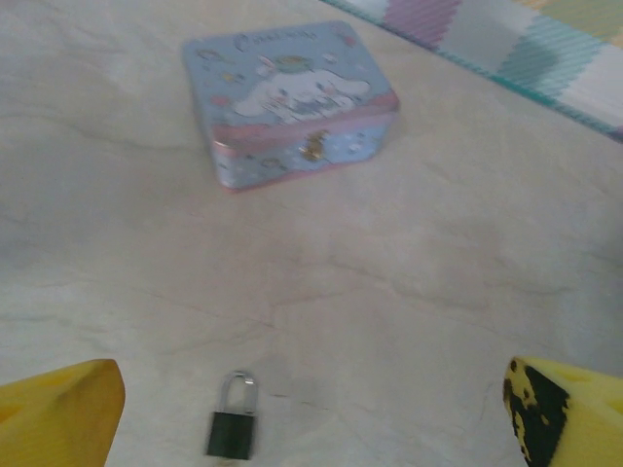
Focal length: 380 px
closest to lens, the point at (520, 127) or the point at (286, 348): point at (286, 348)
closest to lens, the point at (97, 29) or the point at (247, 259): point at (247, 259)
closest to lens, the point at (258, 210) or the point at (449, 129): point at (258, 210)
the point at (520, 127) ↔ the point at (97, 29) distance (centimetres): 51.7
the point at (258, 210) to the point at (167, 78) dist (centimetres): 19.4
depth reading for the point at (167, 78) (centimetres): 42.0
